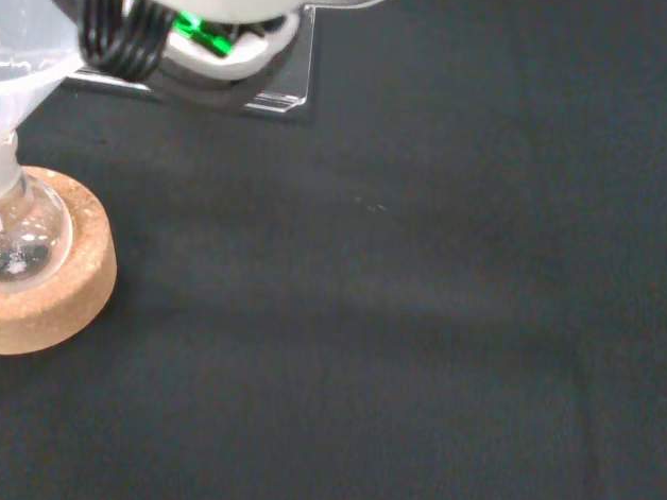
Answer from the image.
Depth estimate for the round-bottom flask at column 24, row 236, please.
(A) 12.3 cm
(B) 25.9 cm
B
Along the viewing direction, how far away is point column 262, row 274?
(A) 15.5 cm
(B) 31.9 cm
B
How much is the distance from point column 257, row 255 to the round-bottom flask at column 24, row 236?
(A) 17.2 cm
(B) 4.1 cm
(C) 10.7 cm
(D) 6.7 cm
C
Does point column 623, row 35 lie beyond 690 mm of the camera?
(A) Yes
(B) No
B
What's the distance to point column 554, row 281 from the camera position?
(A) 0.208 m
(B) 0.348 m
B
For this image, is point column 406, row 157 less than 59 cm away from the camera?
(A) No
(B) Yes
B
